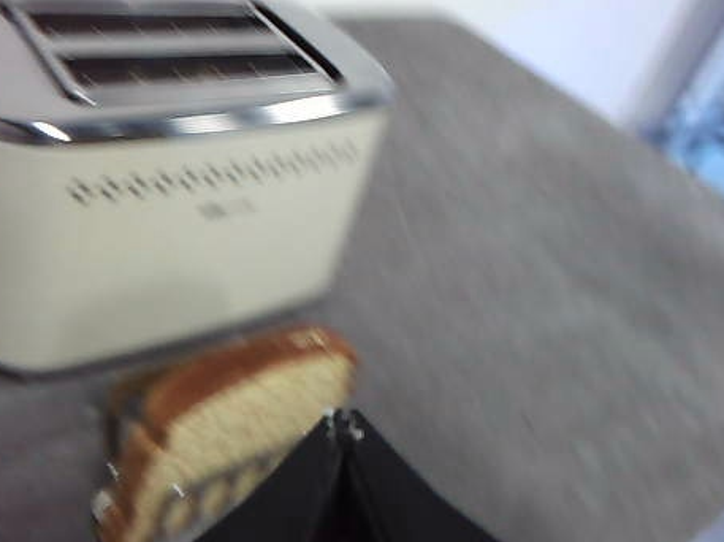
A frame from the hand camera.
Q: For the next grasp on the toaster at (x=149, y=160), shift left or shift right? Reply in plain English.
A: The side of the gripper that the toaster at (x=149, y=160) is on is the left.
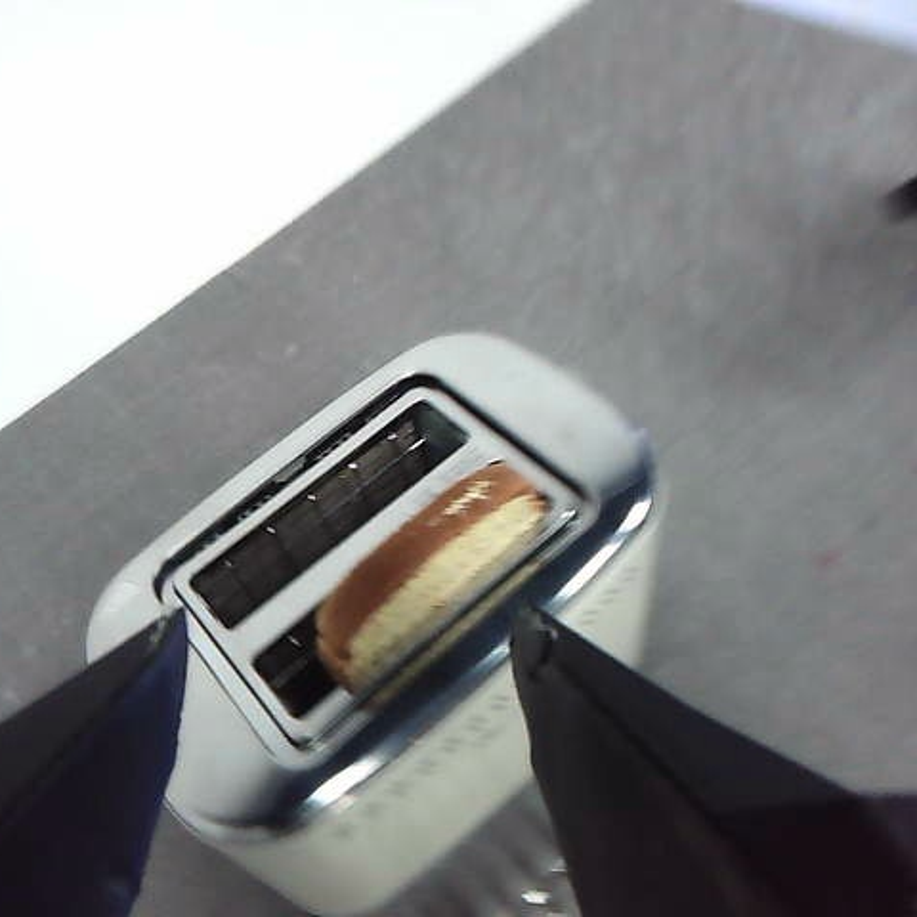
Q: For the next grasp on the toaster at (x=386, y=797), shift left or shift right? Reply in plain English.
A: The side of the gripper that the toaster at (x=386, y=797) is on is the right.
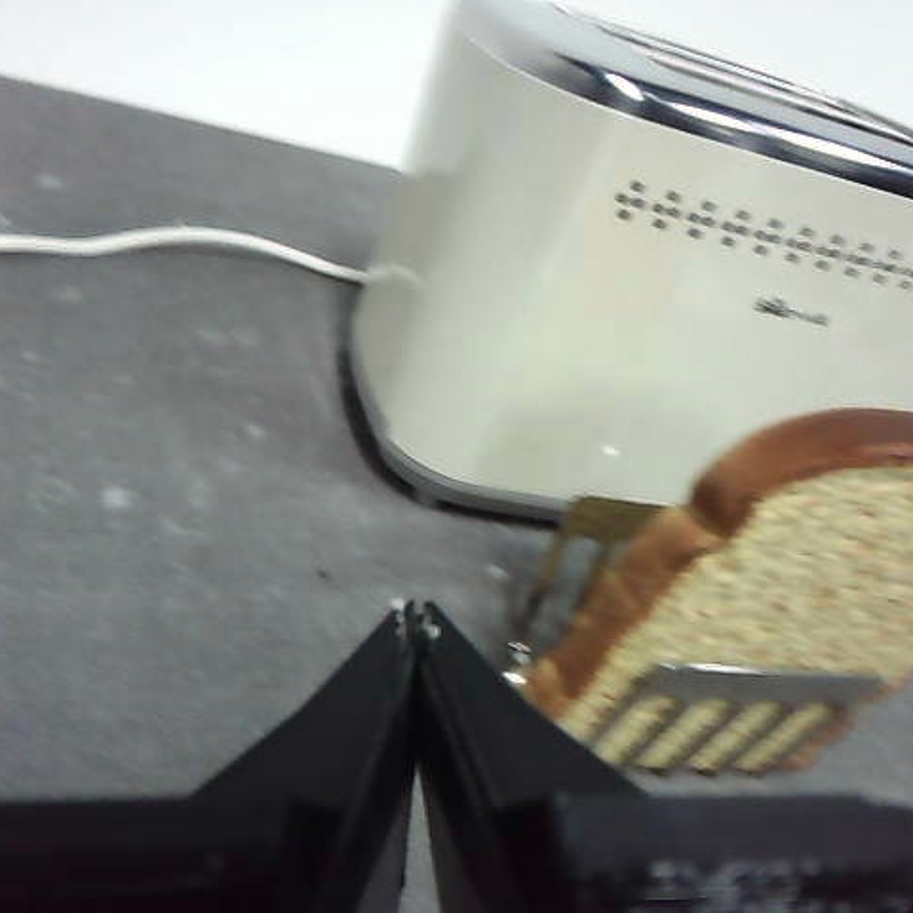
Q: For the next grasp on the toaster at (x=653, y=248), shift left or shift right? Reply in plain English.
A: The side of the gripper that the toaster at (x=653, y=248) is on is the right.
